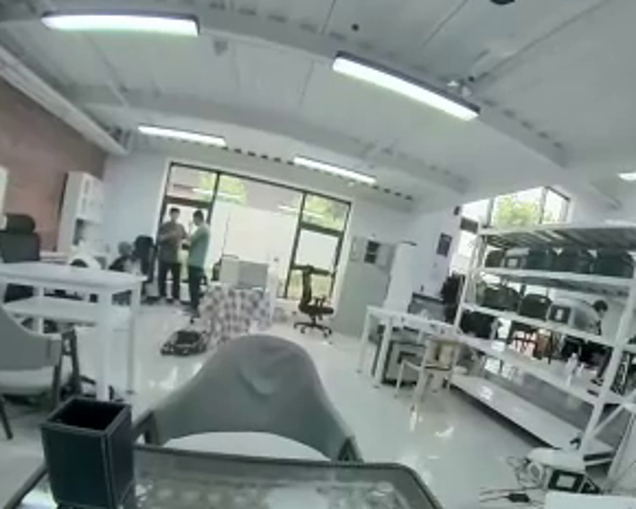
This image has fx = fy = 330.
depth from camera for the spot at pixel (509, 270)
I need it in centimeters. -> about 235 centimeters
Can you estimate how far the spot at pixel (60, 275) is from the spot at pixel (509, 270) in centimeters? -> about 282 centimeters
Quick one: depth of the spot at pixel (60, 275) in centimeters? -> about 136 centimeters
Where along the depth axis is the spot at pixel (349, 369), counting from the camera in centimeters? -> about 280 centimeters
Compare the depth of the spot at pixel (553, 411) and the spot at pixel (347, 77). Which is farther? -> the spot at pixel (347, 77)
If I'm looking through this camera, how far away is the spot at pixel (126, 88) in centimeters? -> about 313 centimeters
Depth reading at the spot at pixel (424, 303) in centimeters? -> about 406 centimeters
